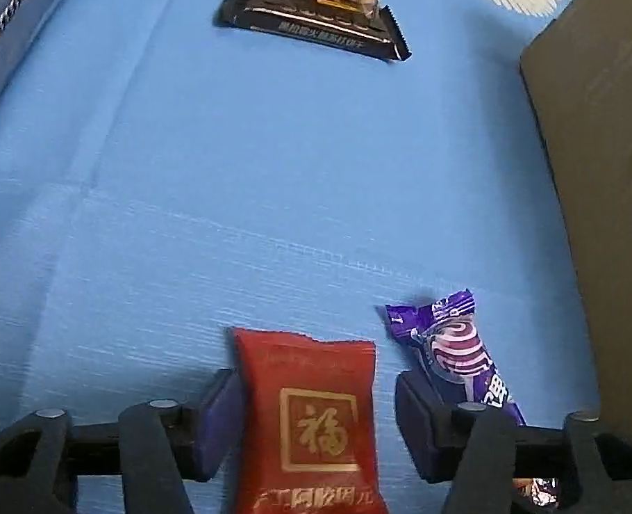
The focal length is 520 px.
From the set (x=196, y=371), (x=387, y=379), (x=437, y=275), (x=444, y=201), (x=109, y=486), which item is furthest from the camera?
(x=444, y=201)

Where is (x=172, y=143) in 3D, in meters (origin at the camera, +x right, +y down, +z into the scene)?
(-0.064, -0.050, 0.221)

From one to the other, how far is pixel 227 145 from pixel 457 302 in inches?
4.92

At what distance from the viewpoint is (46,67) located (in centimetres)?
21.7

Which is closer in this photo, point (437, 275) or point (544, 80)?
point (437, 275)

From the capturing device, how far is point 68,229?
0.596 feet

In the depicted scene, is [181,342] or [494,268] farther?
[494,268]

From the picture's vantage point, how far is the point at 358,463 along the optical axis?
6.31 inches

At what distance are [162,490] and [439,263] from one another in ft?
0.643

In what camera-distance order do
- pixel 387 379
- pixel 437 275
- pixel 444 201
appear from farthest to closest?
pixel 444 201, pixel 437 275, pixel 387 379

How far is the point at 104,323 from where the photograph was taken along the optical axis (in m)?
0.170

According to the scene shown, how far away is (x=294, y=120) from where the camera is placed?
0.257 m

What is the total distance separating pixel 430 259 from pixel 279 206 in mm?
77

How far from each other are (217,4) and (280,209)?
0.151 m

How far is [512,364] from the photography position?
23.2 cm

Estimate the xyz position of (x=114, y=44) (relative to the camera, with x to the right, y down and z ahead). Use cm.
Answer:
(-10.5, -11.1, 23.9)

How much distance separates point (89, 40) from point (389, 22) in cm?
19.3

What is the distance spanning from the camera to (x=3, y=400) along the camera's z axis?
5.59 inches

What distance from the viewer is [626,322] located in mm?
242

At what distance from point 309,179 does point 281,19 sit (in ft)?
0.357

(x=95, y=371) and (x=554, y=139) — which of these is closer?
(x=95, y=371)

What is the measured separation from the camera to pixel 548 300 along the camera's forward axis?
0.265 m

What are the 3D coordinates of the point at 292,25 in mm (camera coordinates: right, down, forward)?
(-14, -136, 282)
